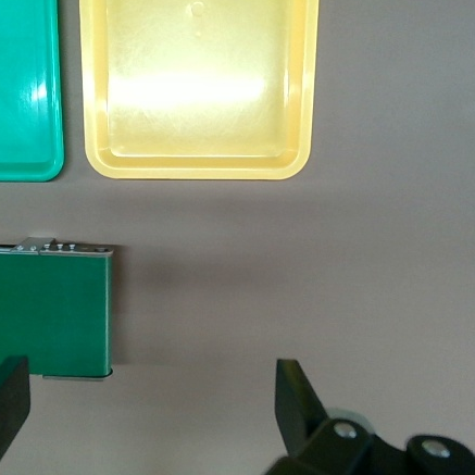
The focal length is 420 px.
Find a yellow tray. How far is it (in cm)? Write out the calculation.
Pixel: (199, 40)
Edge pixels: (83, 66), (313, 66)
Size in pixels = 313 − 83 = 230 px
Physical size ≈ 26.2 cm
Depth = focal length × physical size ÷ size in pixels = 420 × 26.2 ÷ 230 = 47.8 cm
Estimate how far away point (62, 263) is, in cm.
47.7
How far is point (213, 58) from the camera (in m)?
0.497
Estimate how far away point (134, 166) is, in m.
0.505
